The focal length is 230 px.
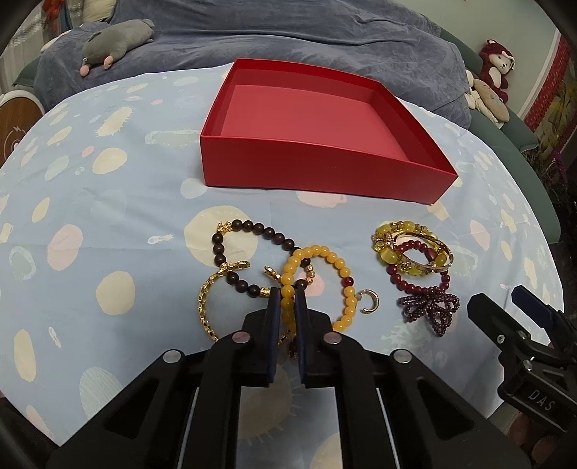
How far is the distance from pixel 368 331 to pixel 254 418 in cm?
9.3

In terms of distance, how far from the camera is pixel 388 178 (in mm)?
181

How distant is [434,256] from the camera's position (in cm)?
17.6

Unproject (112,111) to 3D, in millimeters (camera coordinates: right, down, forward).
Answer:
(-270, -188, 229)

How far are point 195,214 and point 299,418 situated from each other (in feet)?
0.516

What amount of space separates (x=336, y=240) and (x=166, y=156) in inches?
6.96

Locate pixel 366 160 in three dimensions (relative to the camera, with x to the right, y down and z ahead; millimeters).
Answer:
(61, -58, 164)

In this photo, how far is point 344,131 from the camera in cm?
26.1

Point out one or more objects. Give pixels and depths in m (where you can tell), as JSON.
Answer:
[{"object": "small crescent charm", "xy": [369, 303], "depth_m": 0.149}, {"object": "dark bead bracelet", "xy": [249, 227]}, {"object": "gold chain bracelet", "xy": [207, 308]}, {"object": "yellow bead bracelet", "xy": [334, 263]}, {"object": "red box", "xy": [323, 168], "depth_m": 0.170}]

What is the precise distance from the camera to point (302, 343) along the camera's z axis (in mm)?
80

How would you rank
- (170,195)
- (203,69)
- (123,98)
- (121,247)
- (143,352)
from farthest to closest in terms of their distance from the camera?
(203,69), (123,98), (170,195), (121,247), (143,352)

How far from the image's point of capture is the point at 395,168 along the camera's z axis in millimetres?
171

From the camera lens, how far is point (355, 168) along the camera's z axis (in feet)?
0.563

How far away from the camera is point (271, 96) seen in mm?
286

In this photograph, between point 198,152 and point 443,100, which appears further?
point 443,100

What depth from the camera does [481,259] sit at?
7.56 inches

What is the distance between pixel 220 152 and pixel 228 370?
13.8 cm

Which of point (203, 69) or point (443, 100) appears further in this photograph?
point (443, 100)
